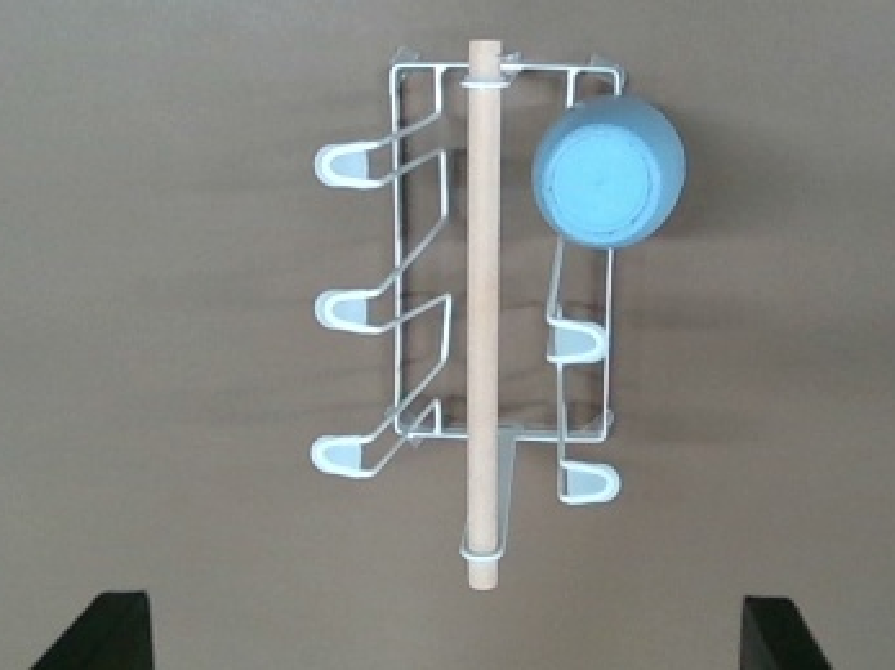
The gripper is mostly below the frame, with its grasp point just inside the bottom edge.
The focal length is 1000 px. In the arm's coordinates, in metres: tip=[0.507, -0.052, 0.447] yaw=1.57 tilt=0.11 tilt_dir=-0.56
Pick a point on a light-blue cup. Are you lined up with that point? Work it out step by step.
Light-blue cup: at (612, 158)
Going straight down, the gripper lands at: (536, 245)
Error right in the image ≈ 0.040 m
Error up in the image ≈ 0.062 m
Image right, in the arm's axes = (cos(yaw), sin(yaw)) = (cos(1.57), sin(1.57)) = (0.001, 1.000)
Image up, in the arm's axes = (-sin(yaw), cos(yaw)) = (-1.000, 0.001)
Move = error right × image right + error up × image up = 0.040 × (0.001, 1.000) + 0.062 × (-1.000, 0.001) = (-0.062, 0.040) m
New position = tip + move = (0.507, -0.052) + (-0.062, 0.040) = (0.445, -0.012) m
Distance to move = √((-0.062)² + 0.040²) = 0.074 m
Lined up (within 0.02 m)? 0.074 ≥ 0.02, so no
